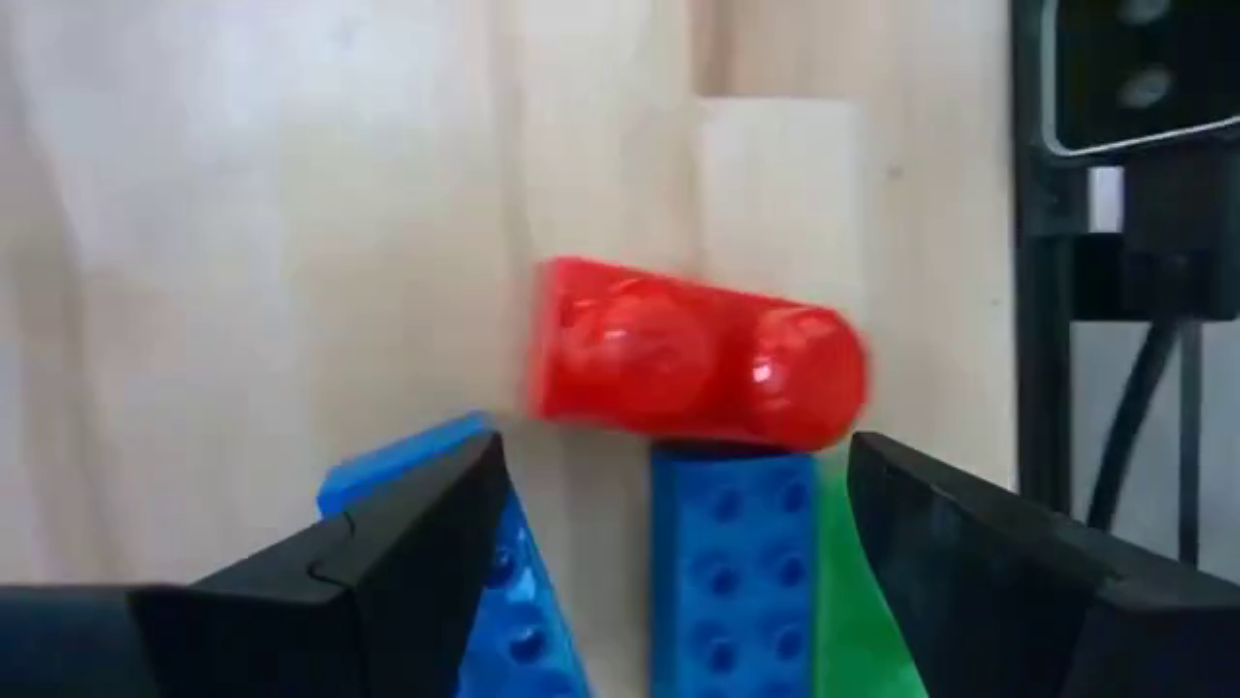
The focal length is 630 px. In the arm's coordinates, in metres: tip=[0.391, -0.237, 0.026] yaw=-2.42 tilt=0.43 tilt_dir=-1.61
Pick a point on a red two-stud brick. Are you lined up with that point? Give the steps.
Red two-stud brick: at (692, 369)
Where the gripper would land: (627, 435)
Error right in the picture ≈ 0.003 m
Error up in the picture ≈ 0.016 m
Picture right, in the arm's axes = (cos(yaw), sin(yaw)) = (cos(-2.42), sin(-2.42)) = (-0.751, -0.661)
Picture up, in the arm's axes = (-sin(yaw), cos(yaw)) = (0.661, -0.751)
Move = error right · picture right + error up · picture up = 0.003 · (-0.751, -0.661) + 0.016 · (0.661, -0.751) = (0.008, -0.014) m
Goal = tip + move = (0.391, -0.237) + (0.008, -0.014) = (0.399, -0.251) m
Length of the move = √(0.008² + (-0.014)²) = 0.016 m
Lined up (within 0.02 m)? 0.016 < 0.02, so yes
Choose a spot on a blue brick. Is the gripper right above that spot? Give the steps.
Blue brick: at (733, 563)
Where the gripper would land: (627, 435)
Error right in the picture ≈ 0.016 m
Error up in the picture ≈ -0.023 m
Picture right, in the arm's axes = (cos(yaw), sin(yaw)) = (cos(-2.42), sin(-2.42)) = (-0.751, -0.661)
Picture up, in the arm's axes = (-sin(yaw), cos(yaw)) = (0.661, -0.751)
Move = error right · picture right + error up · picture up = 0.016 · (-0.751, -0.661) + (-0.023) · (0.661, -0.751) = (-0.027, 0.007) m
Goal = tip + move = (0.391, -0.237) + (-0.027, 0.007) = (0.364, -0.230) m
Length of the move = √((-0.027)² + 0.007²) = 0.028 m
Lined up (within 0.02 m)? 0.028 ≥ 0.02, so no
